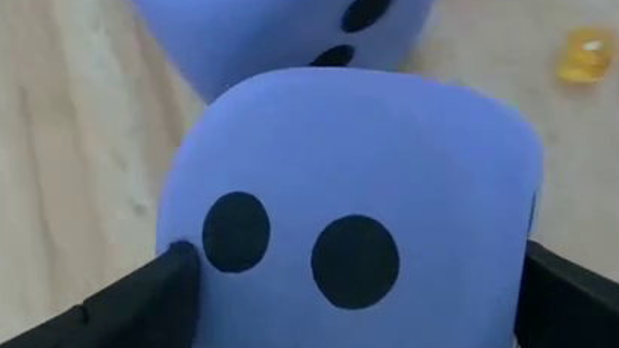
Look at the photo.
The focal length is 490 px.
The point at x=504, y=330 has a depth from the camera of 8.8 cm.
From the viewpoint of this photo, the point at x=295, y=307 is 9.4 cm away.
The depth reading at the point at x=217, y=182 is 10.0 cm.
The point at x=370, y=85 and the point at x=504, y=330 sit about 5.2 cm from each other.
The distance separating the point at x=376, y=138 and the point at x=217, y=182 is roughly 3.3 cm.
